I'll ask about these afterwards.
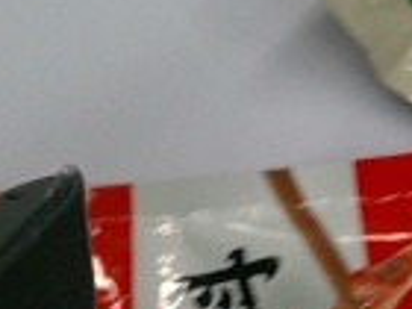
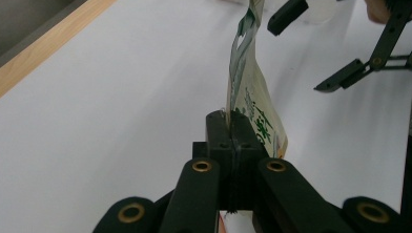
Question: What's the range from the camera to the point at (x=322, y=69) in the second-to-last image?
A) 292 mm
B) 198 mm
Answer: B

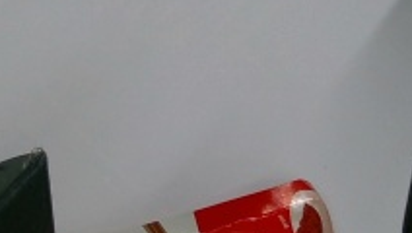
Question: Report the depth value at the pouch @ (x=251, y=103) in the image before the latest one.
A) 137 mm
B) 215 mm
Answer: A

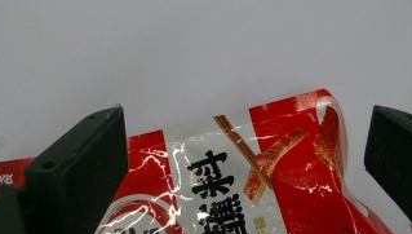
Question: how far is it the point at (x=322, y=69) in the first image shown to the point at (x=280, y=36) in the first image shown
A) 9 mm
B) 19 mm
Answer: B

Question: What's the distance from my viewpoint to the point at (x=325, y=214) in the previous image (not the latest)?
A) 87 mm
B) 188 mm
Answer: B

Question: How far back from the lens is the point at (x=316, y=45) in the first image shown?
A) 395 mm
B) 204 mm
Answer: B

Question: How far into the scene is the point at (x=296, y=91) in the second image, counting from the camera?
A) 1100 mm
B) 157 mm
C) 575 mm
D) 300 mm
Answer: D

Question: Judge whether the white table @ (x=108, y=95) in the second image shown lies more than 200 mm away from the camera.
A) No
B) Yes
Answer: B

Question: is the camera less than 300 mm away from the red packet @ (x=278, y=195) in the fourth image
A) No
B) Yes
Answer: B

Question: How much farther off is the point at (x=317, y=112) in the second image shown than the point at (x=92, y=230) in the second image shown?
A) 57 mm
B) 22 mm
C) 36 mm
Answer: A

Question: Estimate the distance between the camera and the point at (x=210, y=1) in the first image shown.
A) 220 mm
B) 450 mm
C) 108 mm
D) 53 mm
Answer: A

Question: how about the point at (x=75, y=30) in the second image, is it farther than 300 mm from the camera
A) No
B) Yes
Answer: B

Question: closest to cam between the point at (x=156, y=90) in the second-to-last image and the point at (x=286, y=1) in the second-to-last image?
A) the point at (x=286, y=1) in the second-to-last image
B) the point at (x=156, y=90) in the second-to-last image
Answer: B

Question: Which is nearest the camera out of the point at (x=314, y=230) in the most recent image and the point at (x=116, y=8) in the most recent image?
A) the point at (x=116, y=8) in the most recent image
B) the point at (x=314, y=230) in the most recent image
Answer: B

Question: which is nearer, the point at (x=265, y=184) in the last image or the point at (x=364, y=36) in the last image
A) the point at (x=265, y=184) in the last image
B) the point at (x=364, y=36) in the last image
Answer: A

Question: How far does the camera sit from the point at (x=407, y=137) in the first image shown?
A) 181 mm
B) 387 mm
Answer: A

